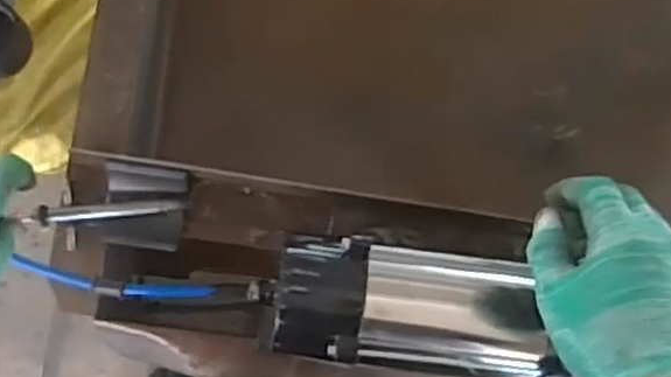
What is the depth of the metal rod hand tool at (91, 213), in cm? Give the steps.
Edges: (18, 219), (184, 208)
Actual size across the line of sight ~ 12.5 cm
Apparent size = sqrt((184 - 18)**2 + (219 - 208)**2) = 166 px
Focal length ~ 780 px
Distance from the camera = focal length * actual size / apparent size = 780 * 12.5 / 166 = 58.7 cm
